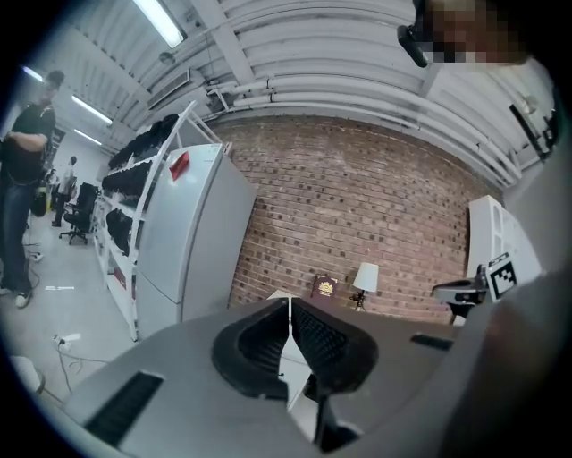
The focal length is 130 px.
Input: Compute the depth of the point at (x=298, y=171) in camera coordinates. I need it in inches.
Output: 45.0
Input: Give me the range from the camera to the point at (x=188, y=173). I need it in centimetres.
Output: 60.7
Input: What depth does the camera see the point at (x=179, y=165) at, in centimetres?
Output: 61.4
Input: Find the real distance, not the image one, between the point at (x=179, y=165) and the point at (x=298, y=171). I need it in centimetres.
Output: 90.7
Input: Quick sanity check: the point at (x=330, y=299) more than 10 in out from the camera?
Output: Yes.
